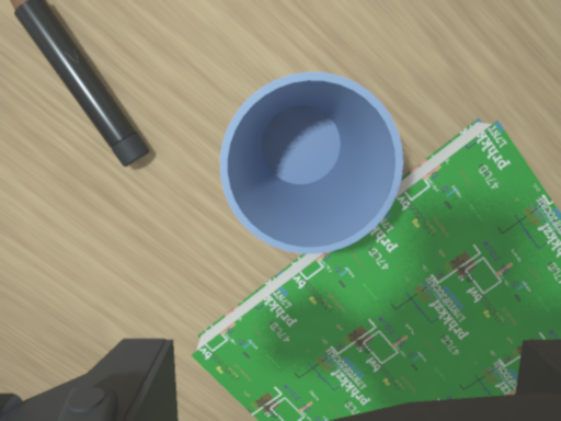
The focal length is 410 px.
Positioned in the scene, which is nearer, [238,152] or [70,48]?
[238,152]

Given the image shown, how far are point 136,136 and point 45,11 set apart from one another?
0.07 metres

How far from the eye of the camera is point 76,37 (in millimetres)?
228

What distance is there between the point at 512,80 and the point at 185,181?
0.20 meters

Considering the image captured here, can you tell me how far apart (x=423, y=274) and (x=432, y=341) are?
46mm

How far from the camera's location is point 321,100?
0.20 meters

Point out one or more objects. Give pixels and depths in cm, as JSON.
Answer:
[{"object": "cup", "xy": [311, 162], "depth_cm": 24.3}, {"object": "book", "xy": [405, 296], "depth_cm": 24.7}, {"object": "marker", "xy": [80, 79], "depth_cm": 21.8}]

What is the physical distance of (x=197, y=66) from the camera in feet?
0.76

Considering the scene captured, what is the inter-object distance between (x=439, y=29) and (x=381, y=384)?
21.5 centimetres

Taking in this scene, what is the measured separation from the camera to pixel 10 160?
246 mm

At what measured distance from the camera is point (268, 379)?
0.859ft

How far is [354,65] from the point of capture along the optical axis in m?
0.23

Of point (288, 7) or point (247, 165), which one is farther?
point (288, 7)

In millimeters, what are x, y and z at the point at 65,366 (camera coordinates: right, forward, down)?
(-148, 285, 108)

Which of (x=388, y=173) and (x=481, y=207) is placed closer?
(x=388, y=173)

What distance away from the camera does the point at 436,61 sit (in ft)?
0.76

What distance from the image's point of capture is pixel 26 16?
209 millimetres

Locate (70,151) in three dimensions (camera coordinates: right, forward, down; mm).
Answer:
(-124, 245, -35)
